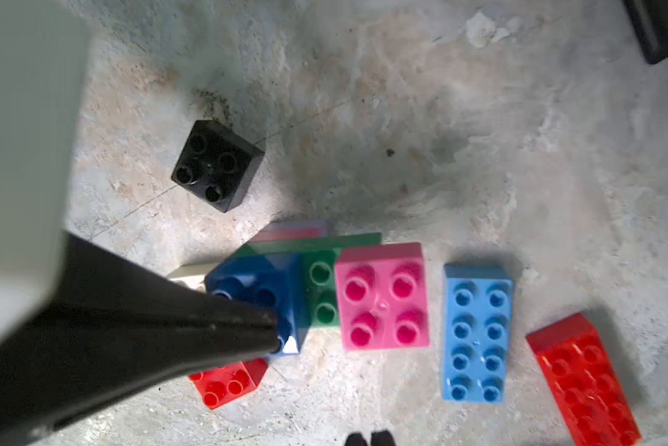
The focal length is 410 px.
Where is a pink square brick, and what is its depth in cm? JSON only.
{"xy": [379, 274], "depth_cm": 13.9}
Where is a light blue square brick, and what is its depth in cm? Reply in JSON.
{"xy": [480, 289], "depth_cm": 19.9}
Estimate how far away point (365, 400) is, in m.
0.24
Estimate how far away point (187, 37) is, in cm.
20.1
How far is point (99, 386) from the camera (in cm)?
9.2
